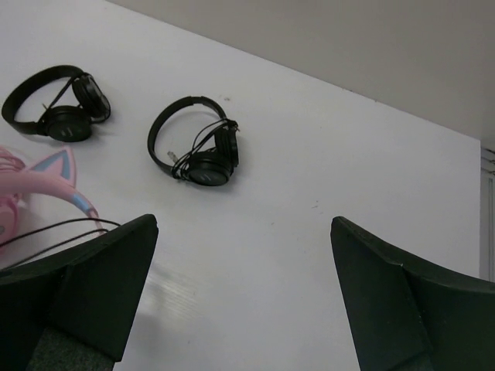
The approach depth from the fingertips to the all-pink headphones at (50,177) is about 4 in.
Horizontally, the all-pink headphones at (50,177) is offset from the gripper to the left.
